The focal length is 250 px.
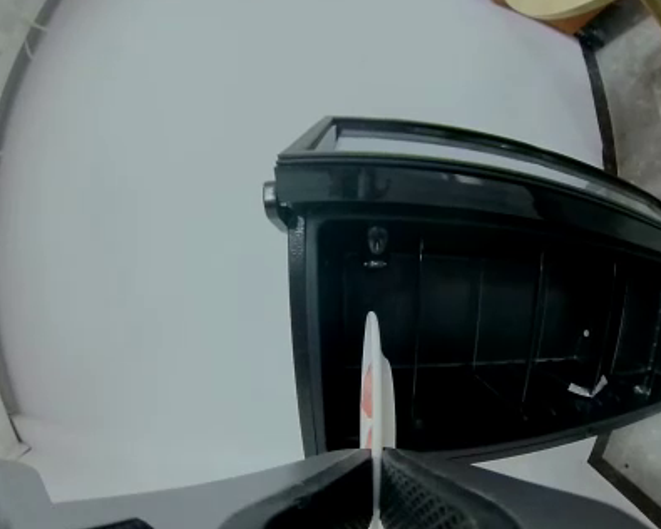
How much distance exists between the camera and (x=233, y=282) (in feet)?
2.328

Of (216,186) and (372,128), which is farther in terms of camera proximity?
(216,186)

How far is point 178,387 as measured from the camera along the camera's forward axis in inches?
27.73

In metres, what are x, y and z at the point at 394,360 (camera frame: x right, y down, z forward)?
(0.163, 0.247, 0.602)

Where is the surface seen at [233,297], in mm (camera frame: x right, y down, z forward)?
(-277, 85, 708)

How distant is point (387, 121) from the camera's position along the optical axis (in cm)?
54.5

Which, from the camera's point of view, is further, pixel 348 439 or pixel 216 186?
pixel 216 186

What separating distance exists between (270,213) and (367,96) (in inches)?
25.19

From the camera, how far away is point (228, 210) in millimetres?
717

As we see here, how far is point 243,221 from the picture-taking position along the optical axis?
0.714m

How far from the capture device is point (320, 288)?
319 mm

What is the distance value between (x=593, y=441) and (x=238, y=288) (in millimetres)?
1420

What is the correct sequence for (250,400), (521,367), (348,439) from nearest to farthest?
(348,439)
(521,367)
(250,400)

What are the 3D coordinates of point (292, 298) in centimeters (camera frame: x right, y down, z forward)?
(-4.9, 4.2, 31.9)

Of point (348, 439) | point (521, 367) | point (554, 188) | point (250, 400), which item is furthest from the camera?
point (250, 400)

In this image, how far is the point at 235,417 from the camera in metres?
0.693

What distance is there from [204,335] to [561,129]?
1406mm

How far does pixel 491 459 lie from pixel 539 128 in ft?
3.371

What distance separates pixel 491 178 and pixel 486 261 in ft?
1.380

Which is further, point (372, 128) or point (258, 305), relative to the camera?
point (258, 305)

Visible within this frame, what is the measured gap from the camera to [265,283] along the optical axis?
2.315 feet

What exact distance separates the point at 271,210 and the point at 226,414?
2.357 ft

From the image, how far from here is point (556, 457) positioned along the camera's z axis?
0.501 meters
